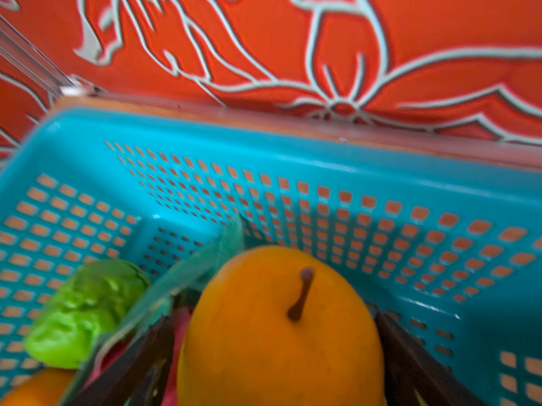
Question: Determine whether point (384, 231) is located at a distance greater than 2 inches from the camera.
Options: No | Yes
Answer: Yes

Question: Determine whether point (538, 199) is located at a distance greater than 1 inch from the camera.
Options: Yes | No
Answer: Yes

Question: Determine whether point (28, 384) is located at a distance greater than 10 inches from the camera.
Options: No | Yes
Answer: No

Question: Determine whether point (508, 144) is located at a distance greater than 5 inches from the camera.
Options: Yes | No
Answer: Yes

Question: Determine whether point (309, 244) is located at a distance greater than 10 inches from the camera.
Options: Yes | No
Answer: No

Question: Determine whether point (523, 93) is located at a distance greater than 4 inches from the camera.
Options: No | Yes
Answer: Yes

